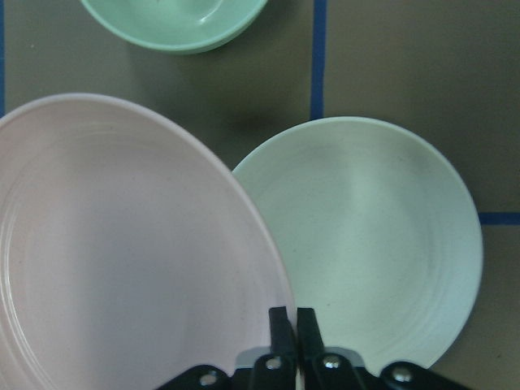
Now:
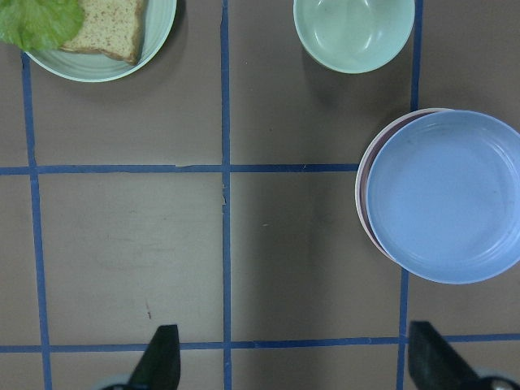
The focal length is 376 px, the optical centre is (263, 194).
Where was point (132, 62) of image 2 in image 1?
out of view
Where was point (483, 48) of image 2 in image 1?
[397, 32]
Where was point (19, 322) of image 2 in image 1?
out of view
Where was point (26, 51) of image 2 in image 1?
out of view
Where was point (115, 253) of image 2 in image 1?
out of view
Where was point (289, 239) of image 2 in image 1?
hidden
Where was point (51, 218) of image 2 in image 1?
out of view
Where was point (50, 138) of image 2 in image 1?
out of view
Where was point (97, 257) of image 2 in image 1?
out of view
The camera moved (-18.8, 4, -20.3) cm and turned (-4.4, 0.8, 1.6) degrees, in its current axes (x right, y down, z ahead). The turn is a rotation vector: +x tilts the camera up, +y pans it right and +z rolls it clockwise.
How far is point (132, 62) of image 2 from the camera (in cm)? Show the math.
In image 1: out of view, so can't triangulate
Depth by eye ≈ 44.1 cm
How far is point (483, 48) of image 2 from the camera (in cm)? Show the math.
In image 1: (397, 32)
Lens distortion: small
Corrected for the turn = (397, 32) rotated by (4.4, -0.8, -1.6) degrees = (391, -6)
Parallax in x = 391 - 483 = -92 px
Pixels from centre = 391 - 263 = 128 px
Depth = (focal length * move right - pixels from centre * move ahead) / parallax = (376 * (-18.8) - 128 * (-20.3)) / (-92) = (-7068.8 - (-2598.4)) / (-92) = -4470.4 / (-92) = 48.6 cm
